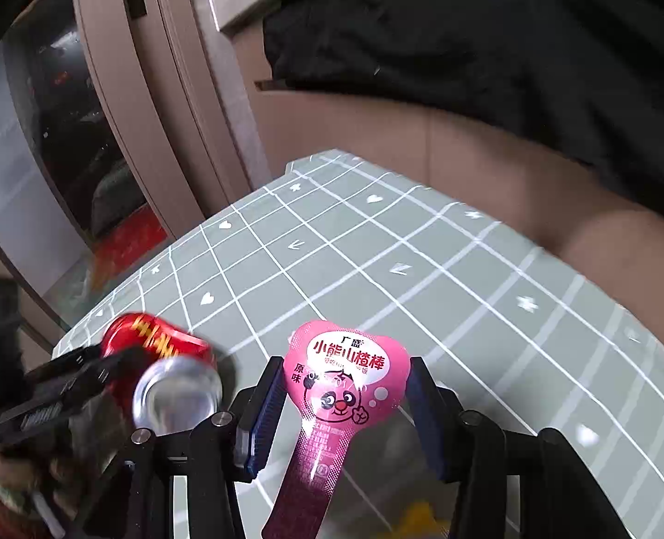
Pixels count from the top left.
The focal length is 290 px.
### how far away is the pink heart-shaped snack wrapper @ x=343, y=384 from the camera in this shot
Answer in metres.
roughly 0.102 metres

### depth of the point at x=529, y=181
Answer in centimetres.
roughly 19.4 centimetres

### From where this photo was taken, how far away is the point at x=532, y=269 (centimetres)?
roughly 19.5 centimetres

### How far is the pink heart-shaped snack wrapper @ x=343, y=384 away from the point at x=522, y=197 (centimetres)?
roughly 22.6 centimetres

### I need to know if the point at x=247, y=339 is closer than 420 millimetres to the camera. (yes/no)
yes

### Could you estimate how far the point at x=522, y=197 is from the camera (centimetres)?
roughly 20.8 centimetres

